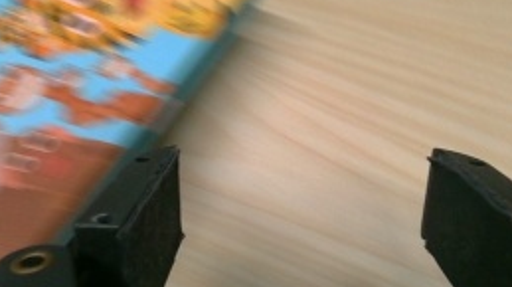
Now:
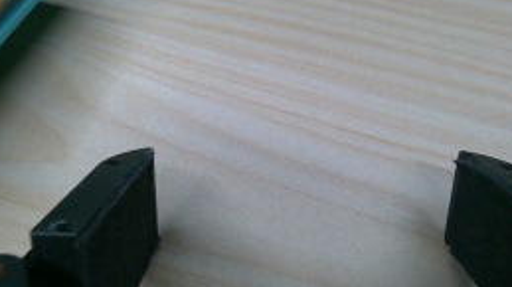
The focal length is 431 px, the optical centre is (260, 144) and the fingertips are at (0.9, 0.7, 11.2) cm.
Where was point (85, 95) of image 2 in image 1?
[256, 111]
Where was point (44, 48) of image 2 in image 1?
[221, 68]
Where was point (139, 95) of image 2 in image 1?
[300, 116]
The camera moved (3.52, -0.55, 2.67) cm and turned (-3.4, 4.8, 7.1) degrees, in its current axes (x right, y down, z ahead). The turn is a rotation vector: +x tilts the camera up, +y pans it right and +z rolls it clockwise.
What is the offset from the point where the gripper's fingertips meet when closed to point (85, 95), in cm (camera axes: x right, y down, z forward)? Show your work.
Same point in image 1: (256, 111)
Lens distortion: small
Without the rotation = (256, 111) rotated by (3.4, -4.8, -7.1) degrees = (214, 88)
Shift in x = 214 - 85 = 129 px
Pixels from centre = 214 - 260 = -46 px
Depth = (focal length * move right - pixels from centre * move ahead) / shift = (431 * 3.52 - (-46) * 2.67) / 129 = (1517.12 - (-122.82)) / 129 = 1639.94 / 129 = 12.7 cm
Right of the camera = (x - centre x) * depth / focal length = (85 - 260) * 12.7 / 431 = -5.2 cm
Down from the camera = (y - centre y) * depth / focal length = (95 - 144) * 12.7 / 431 = -1.4 cm
Offset = (right, down, depth) - fingertips = (-5.2, -1.4, 12.7) - (0.9, 0.7, 11.2) = (-6.1, -2.1, 1.5) cm
Would closing now pinch that exact spot? no
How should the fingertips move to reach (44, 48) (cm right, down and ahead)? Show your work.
Same point in image 1: (221, 68)
Lens distortion: small
Without the rotation = (221, 68) rotated by (3.4, -4.8, -7.1) degrees = (173, 48)
Shift in x = 173 - 44 = 129 px
Pixels from centre = 173 - 260 = -87 px
Depth = (focal length * move right - pixels from centre * move ahead) / shift = (431 * 3.52 - (-87) * 2.67) / 129 = (1517.12 - (-232.29)) / 129 = 1749.41 / 129 = 13.6 cm
Right of the camera = (x - centre x) * depth / focal length = (44 - 260) * 13.6 / 431 = -6.8 cm
Down from the camera = (y - centre y) * depth / focal length = (48 - 144) * 13.6 / 431 = -3.0 cm
Offset = (right, down, depth) - fingertips = (-6.8, -3.0, 13.6) - (0.9, 0.7, 11.2) = (-7.7, -3.7, 2.4) cm
Would closing now pinch that exact spot? no
